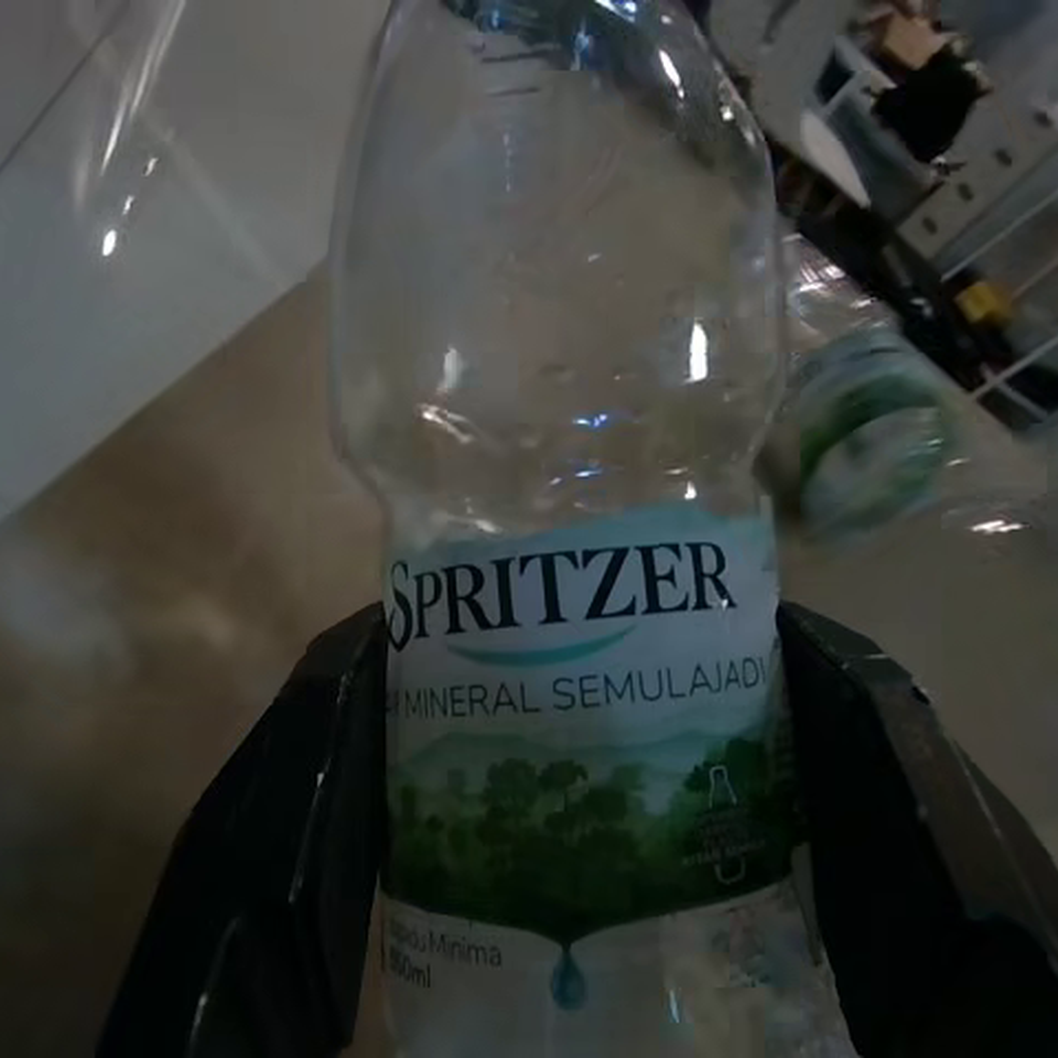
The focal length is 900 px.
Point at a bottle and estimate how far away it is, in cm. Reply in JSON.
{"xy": [558, 373], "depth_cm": 10.2}
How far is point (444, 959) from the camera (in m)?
0.082
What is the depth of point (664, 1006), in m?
0.079
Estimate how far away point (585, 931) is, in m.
0.078
